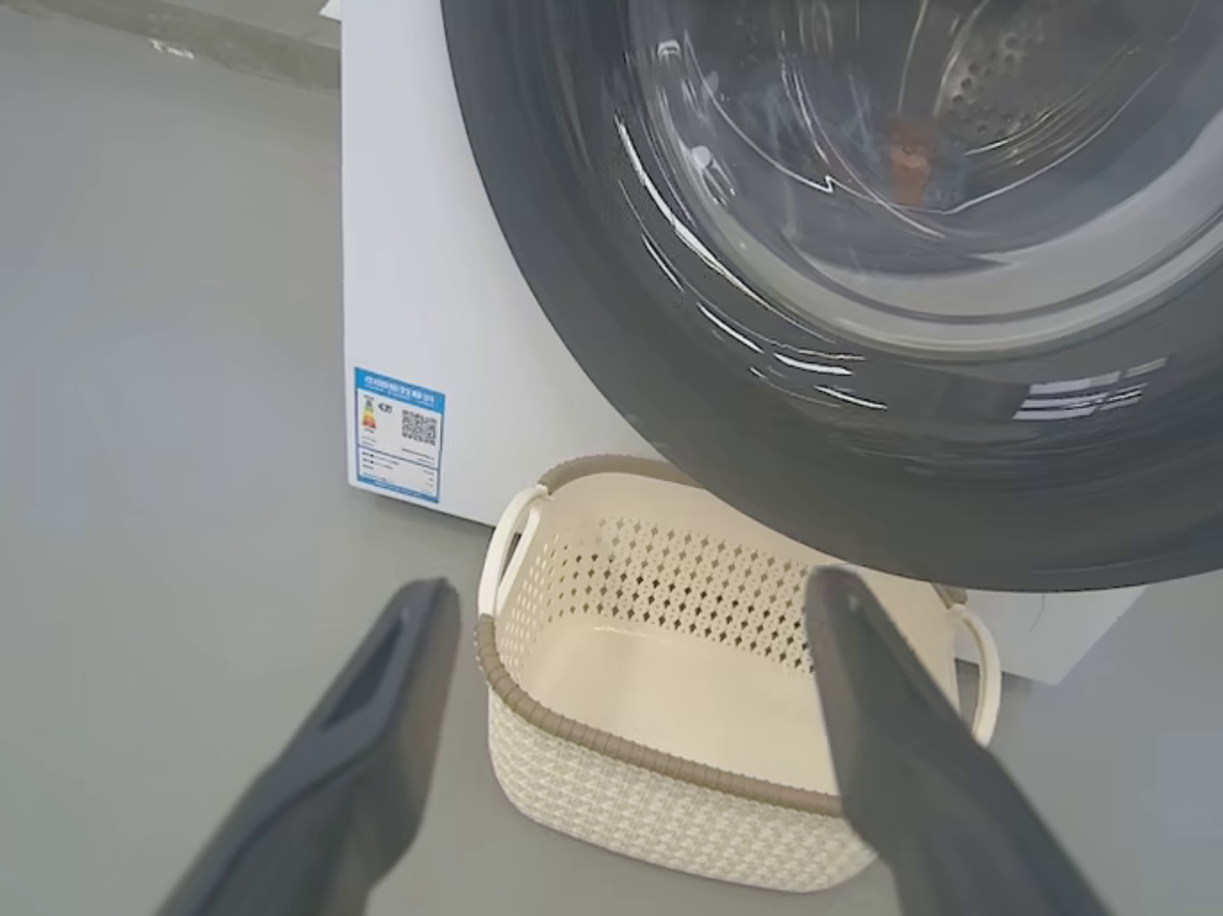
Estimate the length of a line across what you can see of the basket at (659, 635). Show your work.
True size ≈ 24.1 cm
Opposite edges: (636, 461), (691, 872)
Size in the image = √((691 − 636)² + (872 − 461)²) = 415 px
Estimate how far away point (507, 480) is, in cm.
61.1
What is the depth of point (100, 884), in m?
0.424
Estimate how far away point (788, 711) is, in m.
0.605
